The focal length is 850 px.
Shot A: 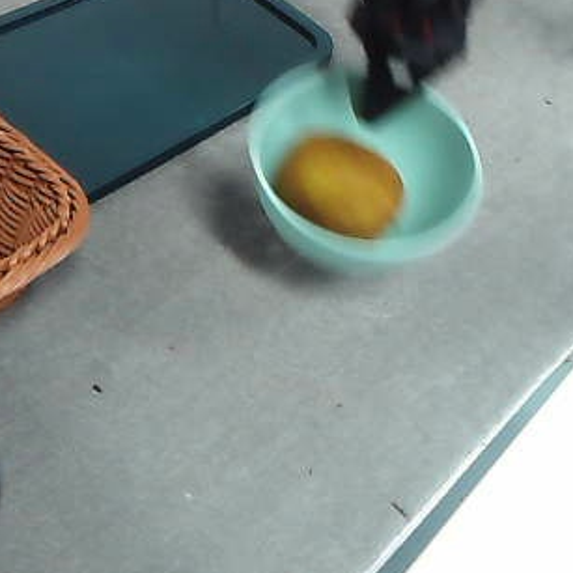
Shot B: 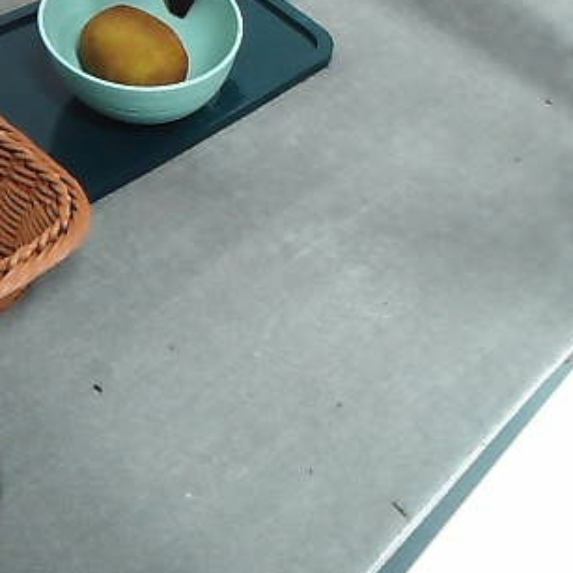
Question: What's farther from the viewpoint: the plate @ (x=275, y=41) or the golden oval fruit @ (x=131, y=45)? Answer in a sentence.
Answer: That would be the plate.

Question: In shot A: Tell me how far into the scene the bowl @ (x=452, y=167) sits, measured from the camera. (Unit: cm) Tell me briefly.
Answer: 47.8 centimeters, roughly.

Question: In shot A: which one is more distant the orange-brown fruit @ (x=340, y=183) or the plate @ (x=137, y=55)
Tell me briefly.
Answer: The plate, by depth.

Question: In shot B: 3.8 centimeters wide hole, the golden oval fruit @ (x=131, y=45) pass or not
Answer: No.

